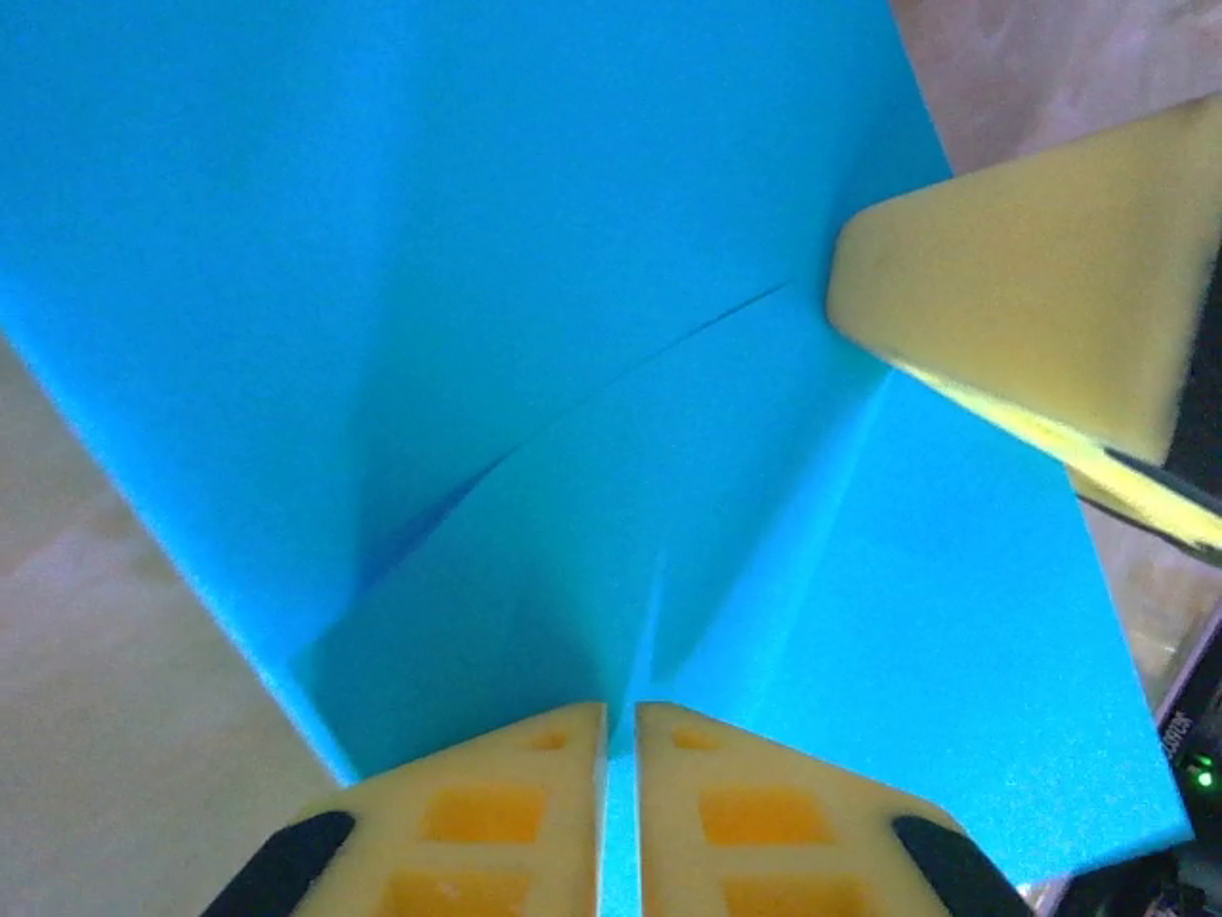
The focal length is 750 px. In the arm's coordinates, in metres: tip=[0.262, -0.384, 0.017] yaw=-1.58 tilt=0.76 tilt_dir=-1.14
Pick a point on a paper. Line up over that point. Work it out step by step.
Paper: at (422, 304)
Where the gripper would land: (619, 692)
Gap right in the image ≈ -0.024 m
Gap up in the image ≈ 0.048 m
Image right, in the arm's axes = (cos(yaw), sin(yaw)) = (cos(-1.58), sin(-1.58)) = (-0.009, -1.000)
Image up, in the arm's axes = (-sin(yaw), cos(yaw)) = (1.000, -0.009)
Move = gap right × image right + gap up × image up = -0.024 × (-0.009, -1.000) + 0.048 × (1.000, -0.009) = (0.048, 0.024) m
Target = tip + move = (0.262, -0.384) + (0.048, 0.024) = (0.310, -0.360) m
Length of the move = √(0.048² + 0.024²) = 0.054 m
Lined up already (within 0.02 m)? 0.054 ≥ 0.02, so no
